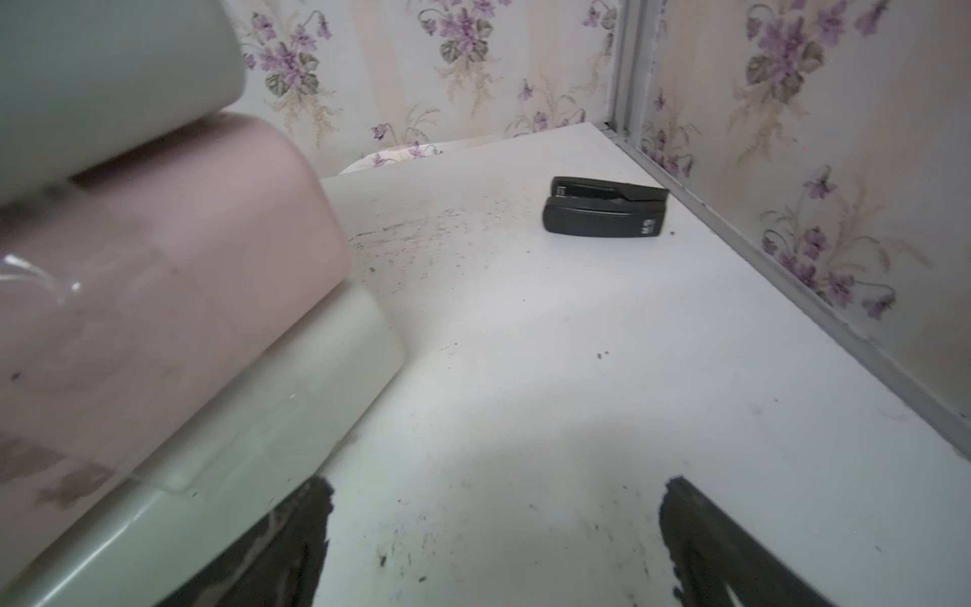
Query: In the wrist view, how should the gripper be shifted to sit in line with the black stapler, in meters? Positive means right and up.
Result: [0.096, 0.025]
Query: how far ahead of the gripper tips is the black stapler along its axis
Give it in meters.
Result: 0.228
